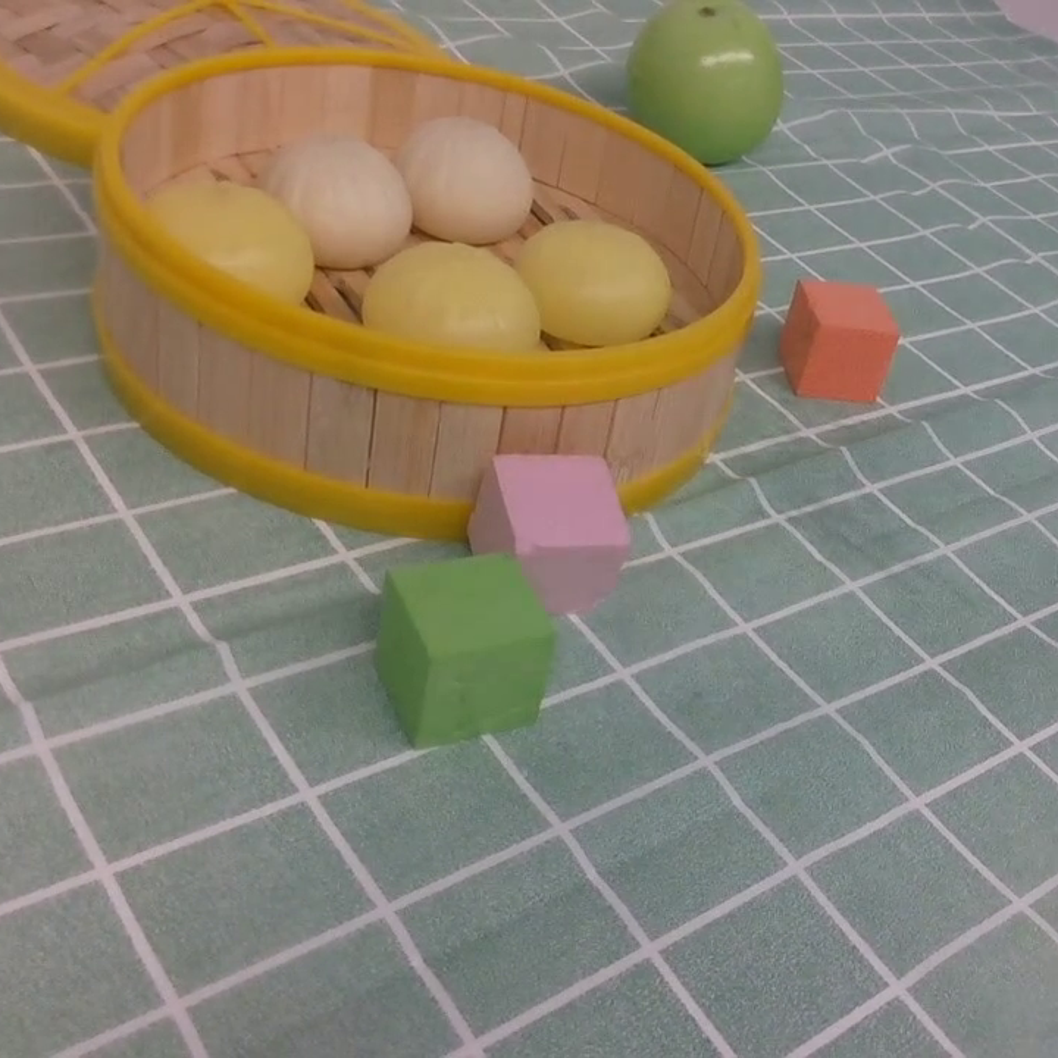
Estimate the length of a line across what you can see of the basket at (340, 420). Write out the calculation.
True size ≈ 20.0 cm
Opposite edges: (99, 268), (749, 325)
Apparent size = √((749 − 99)² + (325 − 268)²) = 652 px
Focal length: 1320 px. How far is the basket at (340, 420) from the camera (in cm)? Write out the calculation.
Depth = focal length × true size / apparent size = 1320 × 20.0 / 652 = 40.5 cm
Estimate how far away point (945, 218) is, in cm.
73.0
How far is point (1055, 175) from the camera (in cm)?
83.4
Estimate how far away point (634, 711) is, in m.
0.37
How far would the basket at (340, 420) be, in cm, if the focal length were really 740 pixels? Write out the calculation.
Depth = focal length × true size / apparent size = 740 × 20.0 / 652 = 22.7 cm
